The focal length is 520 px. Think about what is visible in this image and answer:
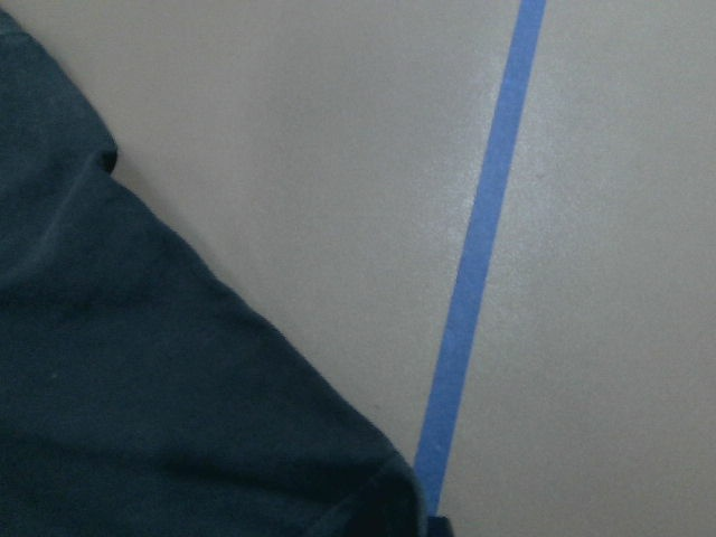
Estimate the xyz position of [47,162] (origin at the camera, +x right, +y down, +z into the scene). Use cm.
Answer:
(-11.8, -4.0, 19.6)

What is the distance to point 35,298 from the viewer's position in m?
0.179

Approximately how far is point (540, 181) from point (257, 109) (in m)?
0.114

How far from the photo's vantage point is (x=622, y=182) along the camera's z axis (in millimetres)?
196

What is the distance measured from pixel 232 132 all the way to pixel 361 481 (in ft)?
0.450

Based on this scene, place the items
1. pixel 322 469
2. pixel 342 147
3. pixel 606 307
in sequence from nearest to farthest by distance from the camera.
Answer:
pixel 322 469 → pixel 606 307 → pixel 342 147

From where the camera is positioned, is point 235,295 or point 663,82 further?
point 663,82

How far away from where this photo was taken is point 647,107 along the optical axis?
0.678 ft

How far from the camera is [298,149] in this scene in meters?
0.202

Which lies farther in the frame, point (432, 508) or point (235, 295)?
point (235, 295)

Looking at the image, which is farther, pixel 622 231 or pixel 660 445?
pixel 622 231

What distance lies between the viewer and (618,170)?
0.649 ft

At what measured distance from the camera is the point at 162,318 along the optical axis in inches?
7.11

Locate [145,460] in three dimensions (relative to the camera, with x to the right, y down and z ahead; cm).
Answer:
(-6.8, 6.1, 16.4)

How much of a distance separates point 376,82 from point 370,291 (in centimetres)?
8.9

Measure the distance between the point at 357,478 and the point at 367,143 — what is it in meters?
0.121

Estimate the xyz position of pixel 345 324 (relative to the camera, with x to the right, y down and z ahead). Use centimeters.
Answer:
(-0.5, 2.0, 17.9)

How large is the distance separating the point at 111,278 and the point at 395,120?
122 mm

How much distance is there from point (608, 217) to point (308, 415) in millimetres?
130

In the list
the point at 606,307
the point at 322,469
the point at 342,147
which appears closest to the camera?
the point at 322,469

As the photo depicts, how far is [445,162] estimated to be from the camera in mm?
199

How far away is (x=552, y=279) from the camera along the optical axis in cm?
18.4

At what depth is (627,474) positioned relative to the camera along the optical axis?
0.163 metres
